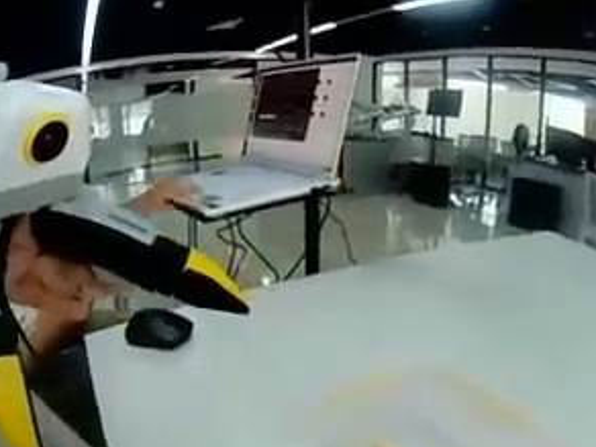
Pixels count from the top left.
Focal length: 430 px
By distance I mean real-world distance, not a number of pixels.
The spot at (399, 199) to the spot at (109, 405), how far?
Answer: About 16.8 ft, straight-line.
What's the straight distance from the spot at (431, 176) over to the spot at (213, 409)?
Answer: Best guess: 16.6 ft.
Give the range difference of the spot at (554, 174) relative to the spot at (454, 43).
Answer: That's about -5.3 ft.
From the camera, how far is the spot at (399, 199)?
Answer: About 17.3 ft from the camera.
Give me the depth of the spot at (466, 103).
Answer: Around 17.9 ft.
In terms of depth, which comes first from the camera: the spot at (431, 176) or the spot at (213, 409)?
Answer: The spot at (213, 409) is nearer the lens.
